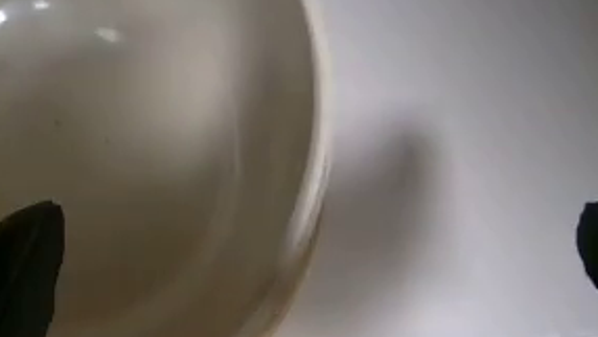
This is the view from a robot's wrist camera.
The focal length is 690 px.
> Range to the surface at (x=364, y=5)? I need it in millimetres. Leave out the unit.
229
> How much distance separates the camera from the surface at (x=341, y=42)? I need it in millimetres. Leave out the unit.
226
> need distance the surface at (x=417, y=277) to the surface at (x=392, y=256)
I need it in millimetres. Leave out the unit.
10
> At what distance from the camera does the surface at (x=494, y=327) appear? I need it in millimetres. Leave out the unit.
202
